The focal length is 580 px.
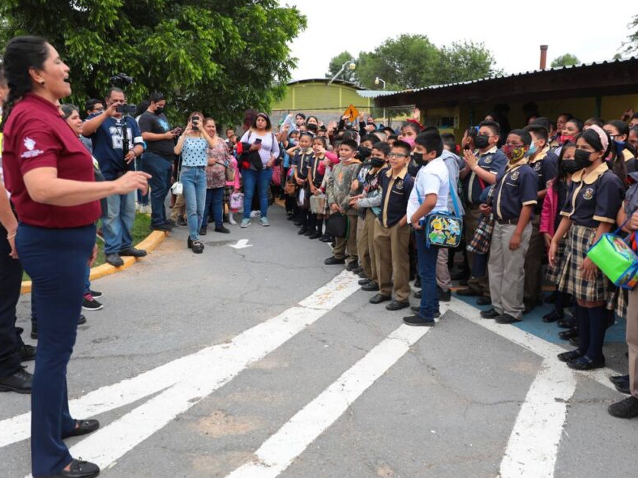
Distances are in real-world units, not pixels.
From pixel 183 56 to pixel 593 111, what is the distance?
32.9 feet

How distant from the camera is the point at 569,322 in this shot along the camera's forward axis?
18.5 ft

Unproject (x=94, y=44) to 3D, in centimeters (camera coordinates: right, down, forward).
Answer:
(-541, -468, 1394)

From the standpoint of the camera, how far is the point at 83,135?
7250mm

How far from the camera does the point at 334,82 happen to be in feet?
126

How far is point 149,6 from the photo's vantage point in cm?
1570

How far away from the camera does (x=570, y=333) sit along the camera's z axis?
541cm

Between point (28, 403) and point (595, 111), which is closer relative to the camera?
point (28, 403)

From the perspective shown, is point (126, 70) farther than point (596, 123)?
Yes

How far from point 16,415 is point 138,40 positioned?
1319 cm

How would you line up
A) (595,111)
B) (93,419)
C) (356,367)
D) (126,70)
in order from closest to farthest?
(93,419) < (356,367) < (595,111) < (126,70)

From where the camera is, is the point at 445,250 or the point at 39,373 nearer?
the point at 39,373

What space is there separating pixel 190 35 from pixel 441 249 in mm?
11968

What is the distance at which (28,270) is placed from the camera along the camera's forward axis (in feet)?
9.76

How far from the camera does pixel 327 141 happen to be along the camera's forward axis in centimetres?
1054

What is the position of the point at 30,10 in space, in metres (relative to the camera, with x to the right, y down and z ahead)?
(-7.07, -5.61, 14.15)

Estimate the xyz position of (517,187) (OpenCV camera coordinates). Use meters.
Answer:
(1.94, -0.50, 5.70)

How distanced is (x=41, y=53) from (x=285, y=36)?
1696 centimetres

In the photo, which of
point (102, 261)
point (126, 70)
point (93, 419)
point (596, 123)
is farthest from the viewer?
point (126, 70)

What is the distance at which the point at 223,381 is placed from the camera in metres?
4.39

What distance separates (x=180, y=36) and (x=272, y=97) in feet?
17.8

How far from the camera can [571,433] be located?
3.72 meters

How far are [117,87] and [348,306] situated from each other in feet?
12.5
